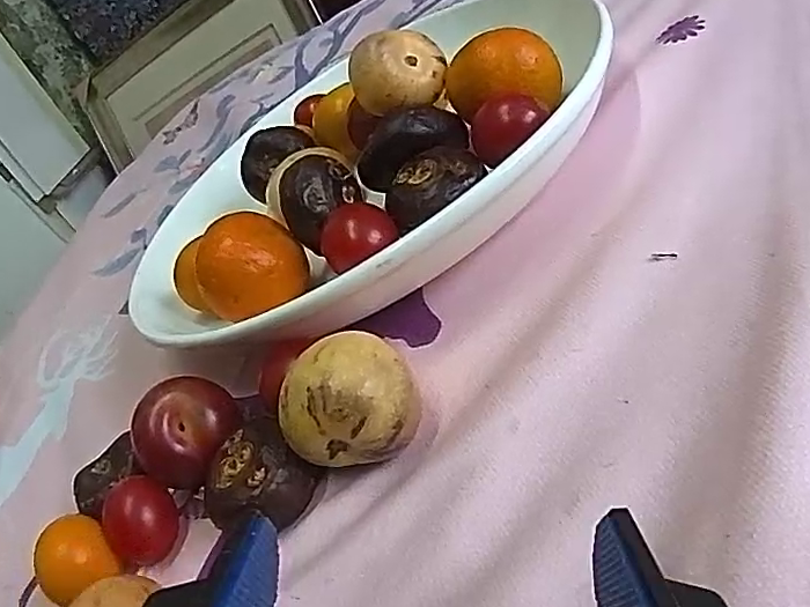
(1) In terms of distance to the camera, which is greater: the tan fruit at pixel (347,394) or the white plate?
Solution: The white plate
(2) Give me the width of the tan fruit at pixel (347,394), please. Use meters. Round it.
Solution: ~0.04 m
